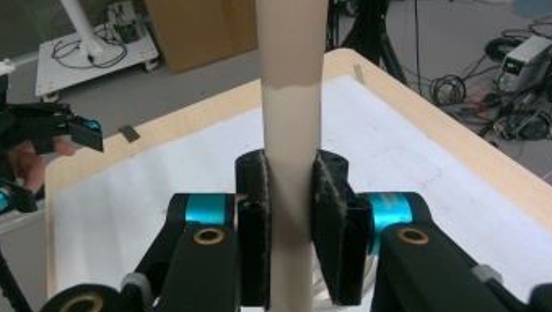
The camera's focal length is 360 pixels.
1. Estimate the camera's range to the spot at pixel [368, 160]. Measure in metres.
0.478
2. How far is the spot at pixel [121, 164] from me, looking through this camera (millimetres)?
522
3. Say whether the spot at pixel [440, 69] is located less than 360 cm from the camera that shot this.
yes
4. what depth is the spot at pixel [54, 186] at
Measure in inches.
20.3
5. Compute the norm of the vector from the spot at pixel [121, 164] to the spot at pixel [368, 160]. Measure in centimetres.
36.0
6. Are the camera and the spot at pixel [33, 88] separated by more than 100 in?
no
